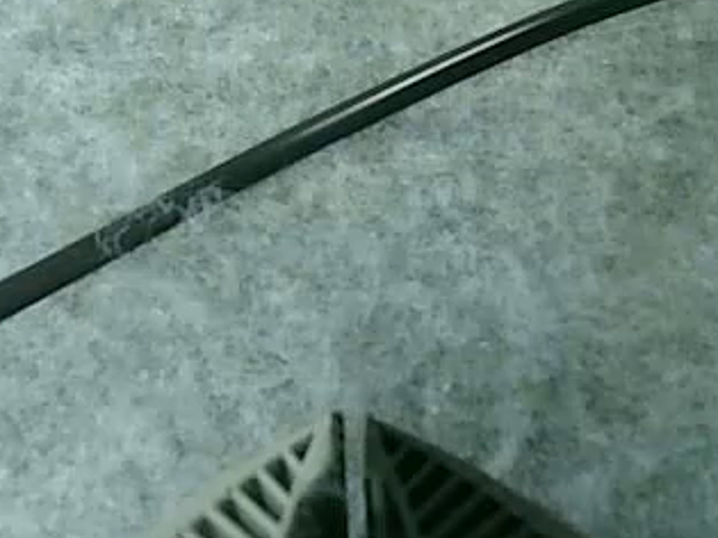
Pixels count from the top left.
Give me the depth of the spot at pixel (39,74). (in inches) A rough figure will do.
7
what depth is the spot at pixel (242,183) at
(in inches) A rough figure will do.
7
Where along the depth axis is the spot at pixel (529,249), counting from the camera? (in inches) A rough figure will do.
6
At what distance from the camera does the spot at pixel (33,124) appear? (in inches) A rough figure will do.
7
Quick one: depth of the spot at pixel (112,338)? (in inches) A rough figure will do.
6
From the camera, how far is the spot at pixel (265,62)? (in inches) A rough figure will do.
7
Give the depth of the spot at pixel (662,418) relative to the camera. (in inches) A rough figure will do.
6
